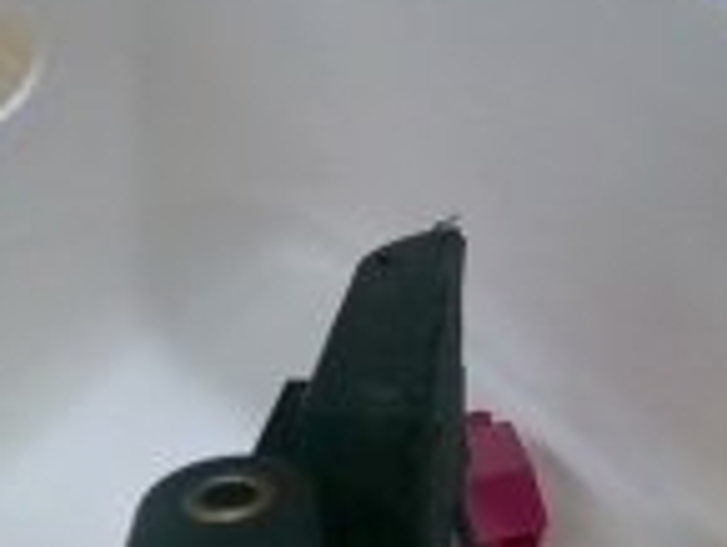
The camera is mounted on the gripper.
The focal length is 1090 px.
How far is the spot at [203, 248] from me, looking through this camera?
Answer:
around 276 millimetres
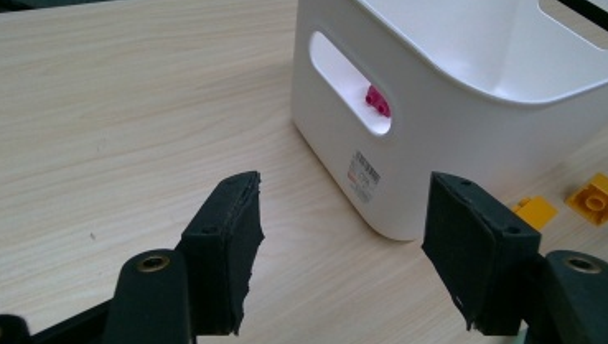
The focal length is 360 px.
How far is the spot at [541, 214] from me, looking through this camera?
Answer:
around 258 millimetres
